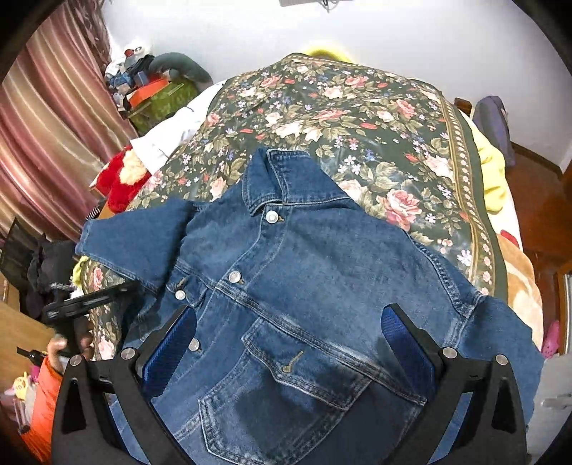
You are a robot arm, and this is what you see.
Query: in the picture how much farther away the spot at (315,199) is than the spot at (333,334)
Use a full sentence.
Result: The camera's distance to the spot at (315,199) is greater than its distance to the spot at (333,334) by 0.068m.
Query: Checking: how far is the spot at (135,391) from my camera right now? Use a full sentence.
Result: Relative to the camera, the spot at (135,391) sits at a depth of 0.045m.
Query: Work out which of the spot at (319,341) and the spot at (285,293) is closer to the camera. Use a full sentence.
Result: In the depth comparison of the spot at (319,341) and the spot at (285,293), the closer one is the spot at (319,341).
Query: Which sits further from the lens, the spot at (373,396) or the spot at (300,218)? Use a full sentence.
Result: Of the pair the spot at (300,218) and the spot at (373,396), the one farther out is the spot at (300,218).
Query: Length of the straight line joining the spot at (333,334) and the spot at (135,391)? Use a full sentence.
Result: The spot at (135,391) lies at a distance from the spot at (333,334) of about 0.178m.
